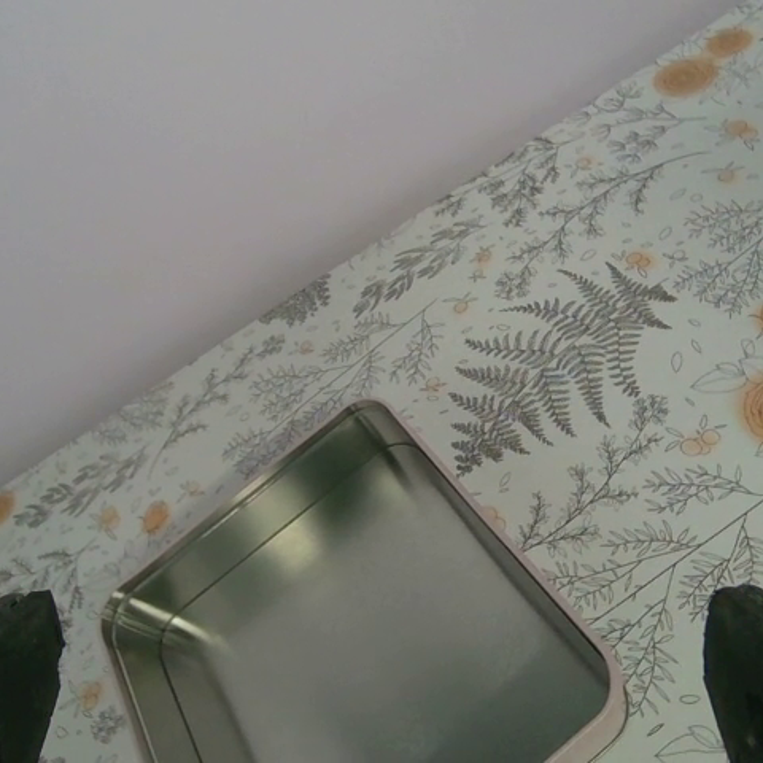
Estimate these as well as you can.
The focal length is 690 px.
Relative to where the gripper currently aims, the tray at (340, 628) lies 0.7 inches to the left and 7.5 inches down.
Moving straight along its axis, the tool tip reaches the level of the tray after 7.5 inches.
